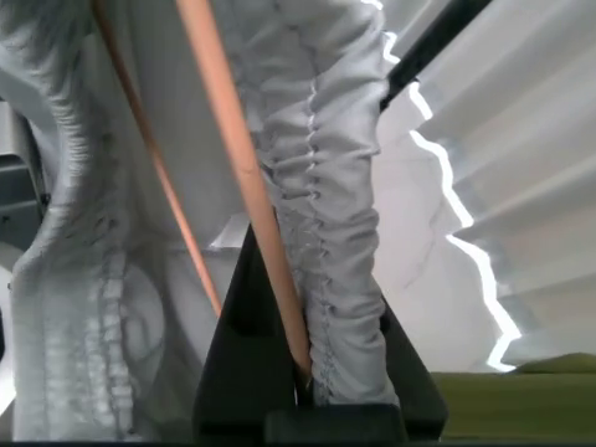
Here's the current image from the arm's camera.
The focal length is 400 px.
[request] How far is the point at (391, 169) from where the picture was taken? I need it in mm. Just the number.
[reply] 1476
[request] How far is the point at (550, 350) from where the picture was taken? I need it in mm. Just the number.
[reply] 1230
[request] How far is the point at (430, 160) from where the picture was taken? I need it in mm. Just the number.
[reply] 1558
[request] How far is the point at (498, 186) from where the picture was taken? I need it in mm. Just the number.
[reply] 1387
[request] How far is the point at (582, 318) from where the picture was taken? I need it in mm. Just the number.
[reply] 1183
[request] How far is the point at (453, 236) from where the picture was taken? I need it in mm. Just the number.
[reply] 1455
